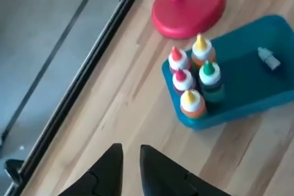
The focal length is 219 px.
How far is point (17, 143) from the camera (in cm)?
185.7
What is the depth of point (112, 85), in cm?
49.8
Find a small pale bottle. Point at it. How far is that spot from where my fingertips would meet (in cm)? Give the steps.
Where the fingertips would meet: pixel (135, 155), depth ≈ 11.0 cm
Small pale bottle: pixel (268, 58), depth ≈ 35.2 cm
Forward = object depth − fingertip depth = 35.2 − 11.0 = 24.2 cm
Right of the fingertips ≈ 24.0 cm
Down from the fingertips ≈ -11.6 cm
Total distance = √(forward² + right² + down²) = √(24.2² + 24.0² + (-11.6)²) = 36.0 cm
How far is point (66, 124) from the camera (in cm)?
52.5
